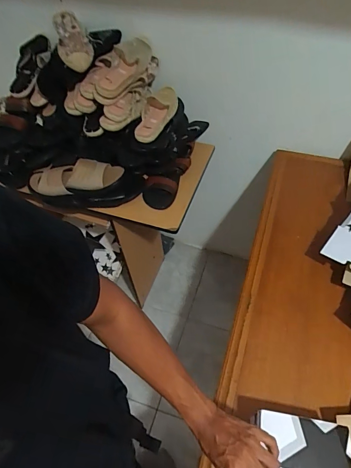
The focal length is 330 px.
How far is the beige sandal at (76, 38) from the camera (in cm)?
86.0
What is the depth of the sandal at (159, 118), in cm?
95.5
